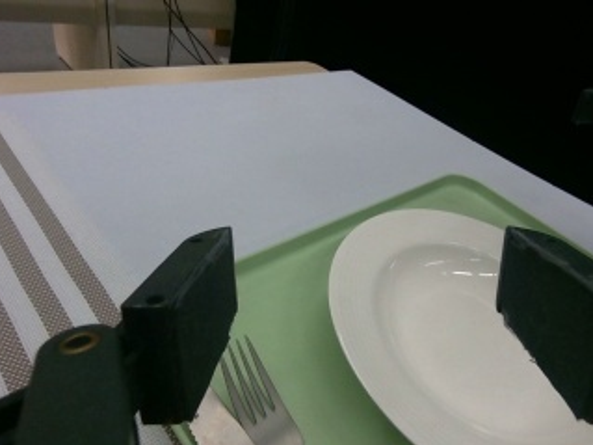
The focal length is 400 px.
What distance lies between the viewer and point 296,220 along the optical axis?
0.343 meters

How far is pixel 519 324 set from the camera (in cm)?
8.8

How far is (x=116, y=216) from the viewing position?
0.303m

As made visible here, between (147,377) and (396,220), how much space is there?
0.257 meters

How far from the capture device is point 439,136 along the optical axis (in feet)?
1.839

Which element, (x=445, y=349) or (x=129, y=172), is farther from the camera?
(x=129, y=172)

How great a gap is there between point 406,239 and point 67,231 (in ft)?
0.768

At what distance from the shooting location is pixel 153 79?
53.4cm

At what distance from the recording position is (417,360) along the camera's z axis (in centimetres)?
24.8

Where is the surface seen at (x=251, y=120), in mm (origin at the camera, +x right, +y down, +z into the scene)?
(-50, -118, 472)

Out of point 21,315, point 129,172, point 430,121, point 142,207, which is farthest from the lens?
point 430,121

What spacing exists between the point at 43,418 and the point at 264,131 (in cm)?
42.6

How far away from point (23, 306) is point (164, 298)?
0.211 meters

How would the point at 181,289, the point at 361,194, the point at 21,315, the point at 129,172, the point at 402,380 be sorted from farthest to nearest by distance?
the point at 361,194 → the point at 129,172 → the point at 21,315 → the point at 402,380 → the point at 181,289

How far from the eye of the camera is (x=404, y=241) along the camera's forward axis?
0.293 metres

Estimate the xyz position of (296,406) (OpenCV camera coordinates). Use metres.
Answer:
(0.000, 0.097, 0.212)

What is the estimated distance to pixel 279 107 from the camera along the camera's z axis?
0.518 m

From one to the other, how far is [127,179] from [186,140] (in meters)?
0.085

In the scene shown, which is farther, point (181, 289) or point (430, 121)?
point (430, 121)

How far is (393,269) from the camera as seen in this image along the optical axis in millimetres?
281

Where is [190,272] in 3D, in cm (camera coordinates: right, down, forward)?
(-1.9, 0.9, 7.7)

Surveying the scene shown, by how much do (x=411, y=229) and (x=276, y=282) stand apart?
4.34 inches

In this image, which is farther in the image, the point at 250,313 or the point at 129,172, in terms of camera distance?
the point at 129,172
